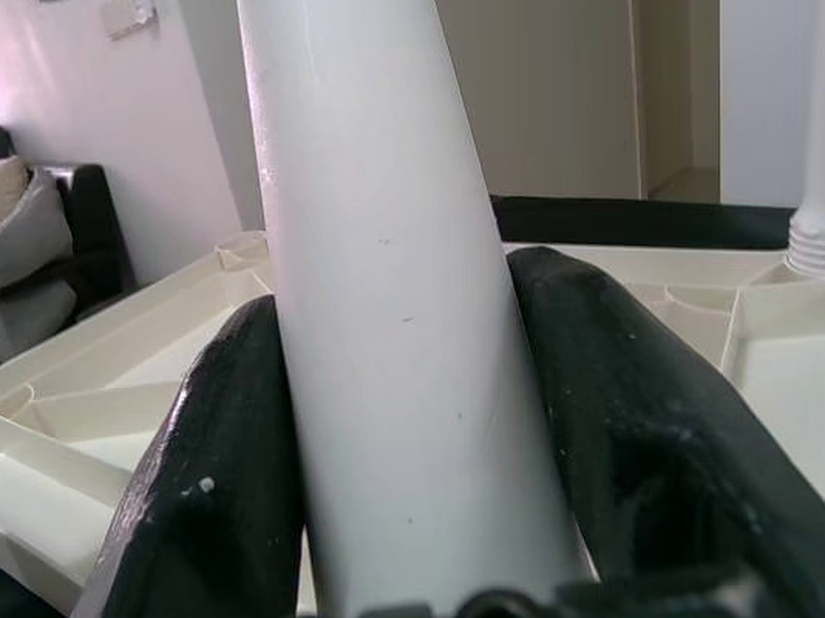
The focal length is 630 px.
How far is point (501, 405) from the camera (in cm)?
7.2
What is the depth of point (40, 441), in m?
0.301
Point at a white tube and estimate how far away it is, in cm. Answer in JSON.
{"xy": [436, 495], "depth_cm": 6.8}
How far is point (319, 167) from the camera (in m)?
0.080
